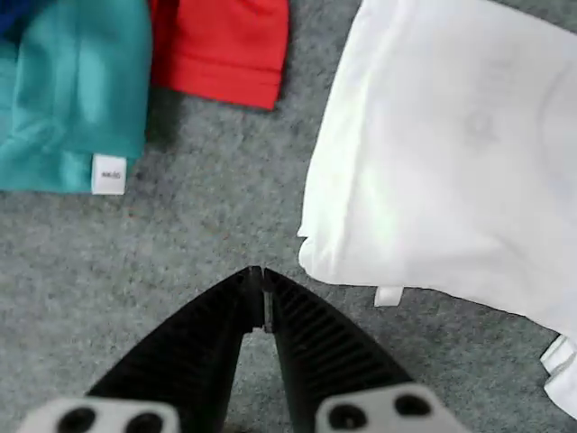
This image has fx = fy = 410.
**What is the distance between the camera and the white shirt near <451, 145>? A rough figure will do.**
About 21 cm.

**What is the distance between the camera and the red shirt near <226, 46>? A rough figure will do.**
About 19 cm.

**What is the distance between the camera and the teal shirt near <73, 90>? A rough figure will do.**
About 15 cm.

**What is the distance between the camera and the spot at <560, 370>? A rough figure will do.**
About 27 cm.

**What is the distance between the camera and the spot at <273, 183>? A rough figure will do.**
About 22 cm.

